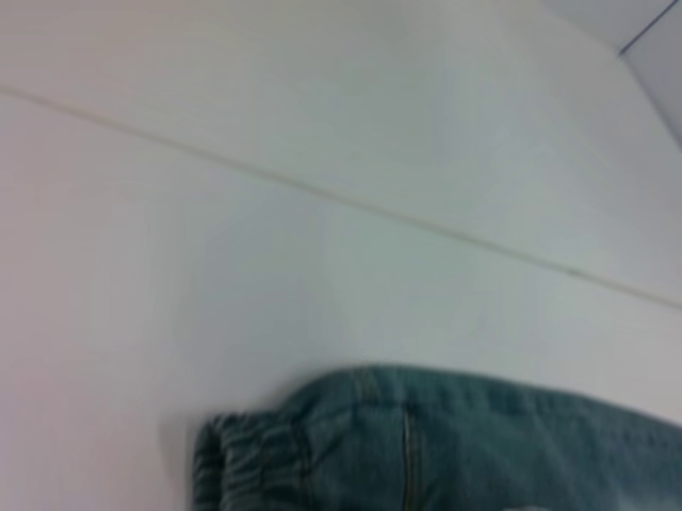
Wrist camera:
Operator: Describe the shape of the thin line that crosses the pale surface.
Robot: It is a long, nearly straight line running diagonally.
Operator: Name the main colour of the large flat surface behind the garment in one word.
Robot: White
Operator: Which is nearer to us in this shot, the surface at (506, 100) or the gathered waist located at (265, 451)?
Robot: The gathered waist located at (265, 451).
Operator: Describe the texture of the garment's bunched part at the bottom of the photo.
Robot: It is gathered into ridged, puckered folds.
